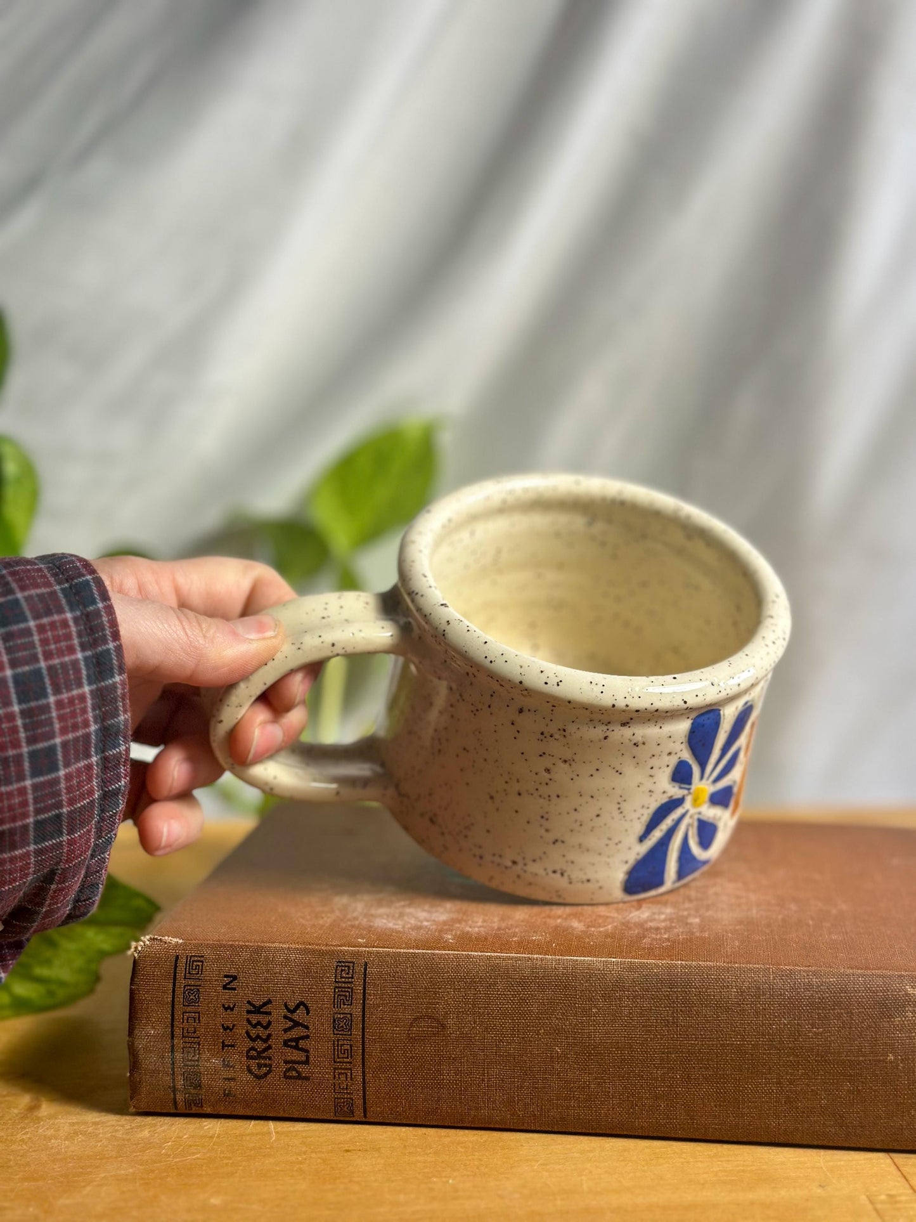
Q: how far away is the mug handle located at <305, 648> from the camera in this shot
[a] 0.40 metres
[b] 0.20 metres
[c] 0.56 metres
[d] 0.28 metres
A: a
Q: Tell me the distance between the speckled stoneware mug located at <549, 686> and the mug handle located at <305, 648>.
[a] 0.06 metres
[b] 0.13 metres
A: a
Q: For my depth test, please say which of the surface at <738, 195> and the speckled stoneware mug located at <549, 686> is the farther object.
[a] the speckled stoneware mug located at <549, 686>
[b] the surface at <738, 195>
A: b
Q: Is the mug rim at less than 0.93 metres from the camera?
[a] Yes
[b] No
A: a
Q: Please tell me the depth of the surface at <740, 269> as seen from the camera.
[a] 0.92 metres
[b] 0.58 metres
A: b
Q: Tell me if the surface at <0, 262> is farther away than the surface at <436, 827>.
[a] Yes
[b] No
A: a
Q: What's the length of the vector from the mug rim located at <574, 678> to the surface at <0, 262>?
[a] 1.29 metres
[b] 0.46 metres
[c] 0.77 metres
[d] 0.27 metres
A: d
